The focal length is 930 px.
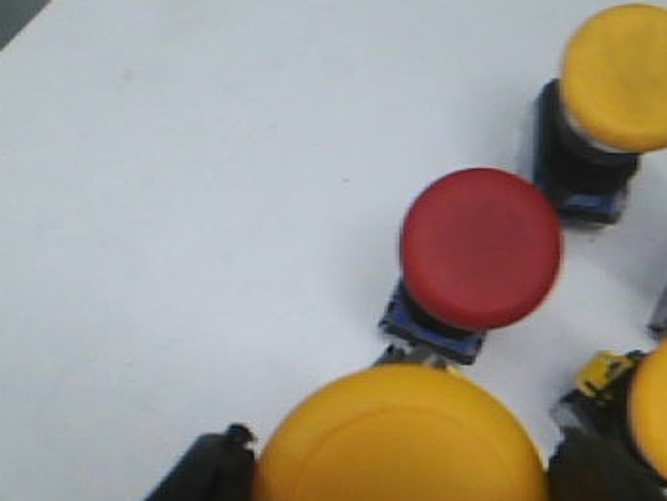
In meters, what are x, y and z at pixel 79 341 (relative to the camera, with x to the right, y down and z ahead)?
(-0.074, 0.027, 0.281)

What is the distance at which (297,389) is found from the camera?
278 millimetres

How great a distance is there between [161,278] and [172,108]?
0.179ft

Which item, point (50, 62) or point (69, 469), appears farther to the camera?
point (50, 62)

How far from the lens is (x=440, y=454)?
0.118 metres

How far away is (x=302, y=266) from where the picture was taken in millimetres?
288

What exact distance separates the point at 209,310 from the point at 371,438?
0.558 feet

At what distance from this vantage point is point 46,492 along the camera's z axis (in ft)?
0.885

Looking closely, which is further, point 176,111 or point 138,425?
point 176,111

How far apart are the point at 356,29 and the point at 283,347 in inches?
4.19

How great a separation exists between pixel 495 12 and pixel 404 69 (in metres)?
0.037

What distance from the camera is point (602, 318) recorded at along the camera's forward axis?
285 mm

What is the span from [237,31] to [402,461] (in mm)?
215

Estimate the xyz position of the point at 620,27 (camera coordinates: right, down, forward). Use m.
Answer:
(0.070, -0.054, 0.226)

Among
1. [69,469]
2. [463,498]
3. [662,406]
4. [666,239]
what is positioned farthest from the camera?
[666,239]

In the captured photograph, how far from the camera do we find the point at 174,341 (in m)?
0.281

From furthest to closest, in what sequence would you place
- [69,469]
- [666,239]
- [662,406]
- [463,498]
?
[666,239], [69,469], [662,406], [463,498]

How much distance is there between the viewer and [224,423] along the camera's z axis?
0.275 meters

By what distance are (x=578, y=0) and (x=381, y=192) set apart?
0.311 ft

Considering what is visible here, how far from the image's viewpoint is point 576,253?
0.290 metres

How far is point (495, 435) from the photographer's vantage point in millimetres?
119

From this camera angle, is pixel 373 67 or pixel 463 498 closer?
pixel 463 498

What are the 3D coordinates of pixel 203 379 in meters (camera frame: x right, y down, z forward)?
(-0.038, 0.038, 0.279)
